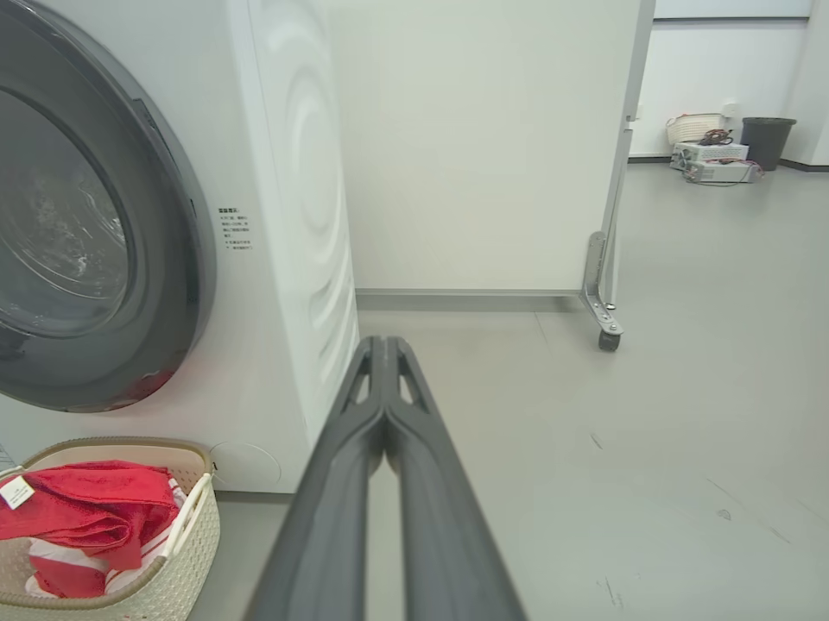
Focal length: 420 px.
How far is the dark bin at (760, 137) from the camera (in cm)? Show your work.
True size ≈ 24.0 cm
Edges: (743, 131), (783, 147)
Size in pixels = √((783 - 743)² + (147 - 131)²) = 43 px
Distance from the camera = focal length · true size / size in pixels = 420 · 24.0 / 43 = 234.4 cm
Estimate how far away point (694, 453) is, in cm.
68.0
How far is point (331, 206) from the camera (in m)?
0.746
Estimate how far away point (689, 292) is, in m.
1.150
